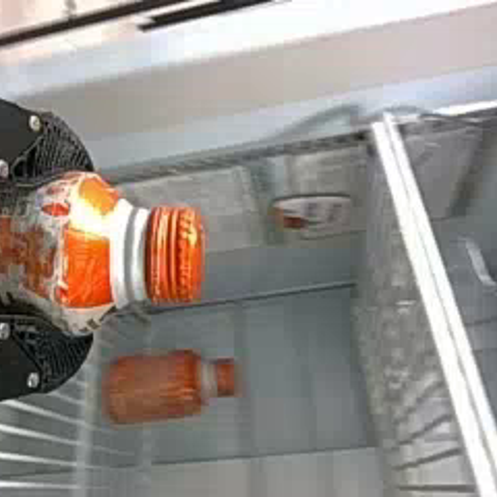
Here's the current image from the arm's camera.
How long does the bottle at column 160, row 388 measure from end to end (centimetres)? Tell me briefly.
The physical length of the bottle at column 160, row 388 comes to roughly 12.6 centimeters.
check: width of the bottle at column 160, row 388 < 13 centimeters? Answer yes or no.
Yes
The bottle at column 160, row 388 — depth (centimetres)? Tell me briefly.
The camera sees the bottle at column 160, row 388 at a depth of 42.6 centimeters.
